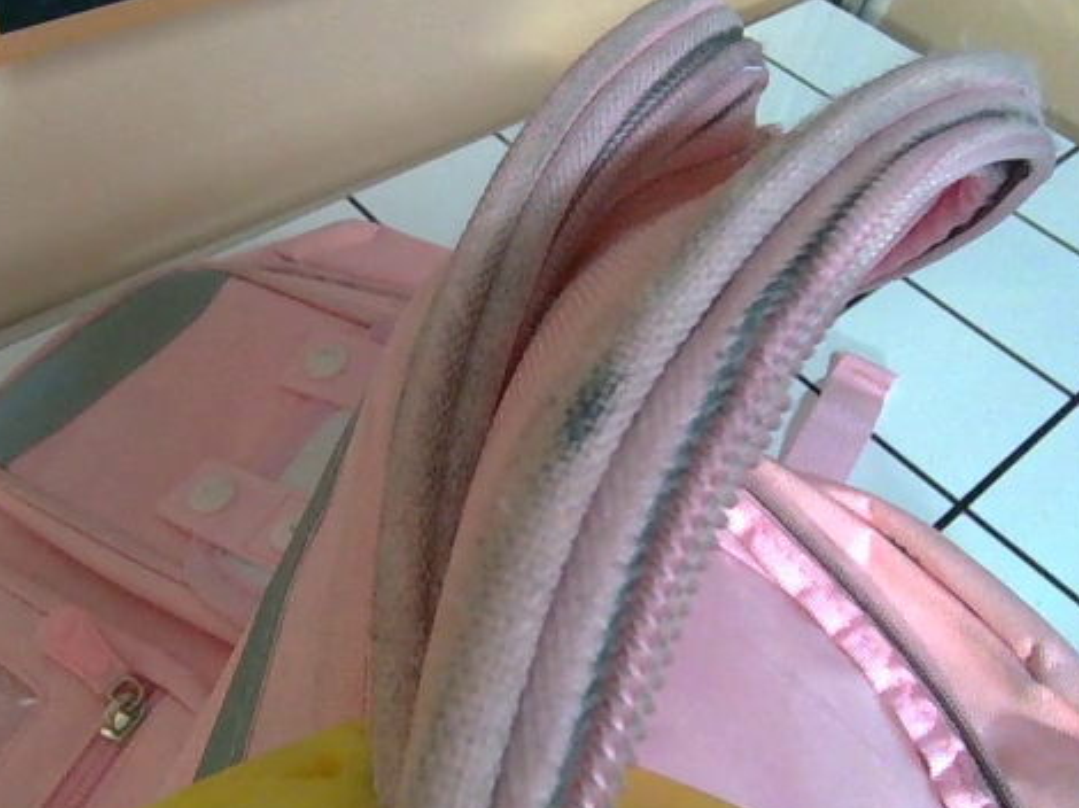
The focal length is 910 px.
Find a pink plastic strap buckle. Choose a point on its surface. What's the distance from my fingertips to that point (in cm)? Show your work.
Where the fingertips would meet: at (422, 771), depth ≈ 9.4 cm
Pink plastic strap buckle: at (829, 441), depth ≈ 38.8 cm
Ahead = object depth − fingertip depth = 38.8 − 9.4 = 29.4 cm
Right of the fingertips ≈ 17.9 cm
Down from the fingertips ≈ -3.4 cm
Straight-line distance = √(ahead² + right² + down²) = √(29.4² + 17.9² + (-3.4)²) = 34.6 cm
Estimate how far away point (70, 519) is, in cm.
31.0
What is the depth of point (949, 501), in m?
0.378
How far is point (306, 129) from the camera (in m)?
0.448
